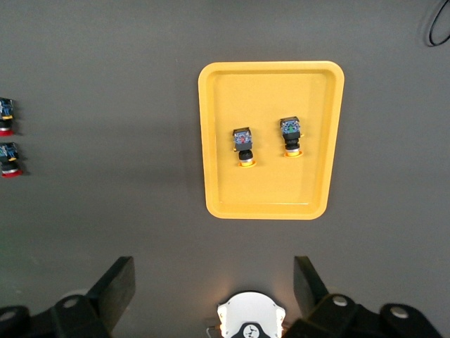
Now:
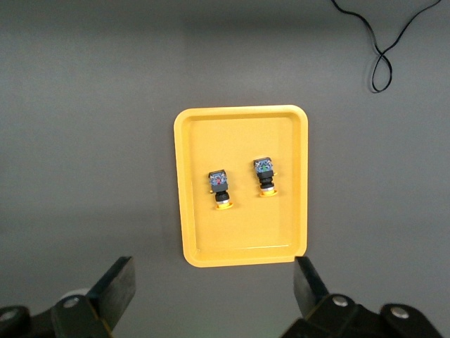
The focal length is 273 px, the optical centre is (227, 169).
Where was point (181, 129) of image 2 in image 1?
[206, 84]
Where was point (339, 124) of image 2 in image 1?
[380, 82]
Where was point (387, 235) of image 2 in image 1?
[412, 201]
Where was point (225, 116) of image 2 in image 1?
[253, 71]
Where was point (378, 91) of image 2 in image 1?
[435, 44]
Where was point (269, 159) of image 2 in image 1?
[297, 119]
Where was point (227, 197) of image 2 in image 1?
[250, 156]
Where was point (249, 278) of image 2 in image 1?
[267, 230]
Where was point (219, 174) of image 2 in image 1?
[244, 133]
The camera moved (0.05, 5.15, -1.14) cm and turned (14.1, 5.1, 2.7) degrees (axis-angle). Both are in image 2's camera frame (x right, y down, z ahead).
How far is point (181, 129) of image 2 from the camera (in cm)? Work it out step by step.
In image 1: (206, 84)
Lens distortion: small
Without the rotation = (206, 84) rotated by (-14.1, -5.1, -2.7) degrees = (180, 155)
Shift in y = 155 - 129 = 26 px
Pixels from centre = 155 - 169 = -14 px
Depth = (focal length * move down - pixels from centre * move ahead) / shift = (273 * 5.15 - (-14) * (-1.14)) / 26 = (1405.95 - 15.96) / 26 = 1389.99 / 26 = 53.5 cm
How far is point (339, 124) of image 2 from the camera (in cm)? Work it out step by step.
In image 1: (380, 82)
Lens distortion: small
Without the rotation = (380, 82) rotated by (-14.1, -5.1, -2.7) degrees = (341, 148)
Shift in y = 148 - 124 = 24 px
Pixels from centre = 148 - 169 = -21 px
Depth = (focal length * move down - pixels from centre * move ahead) / shift = (273 * 5.15 - (-21) * (-1.14)) / 24 = (1405.95 - 23.94) / 24 = 1382.01 / 24 = 57.6 cm
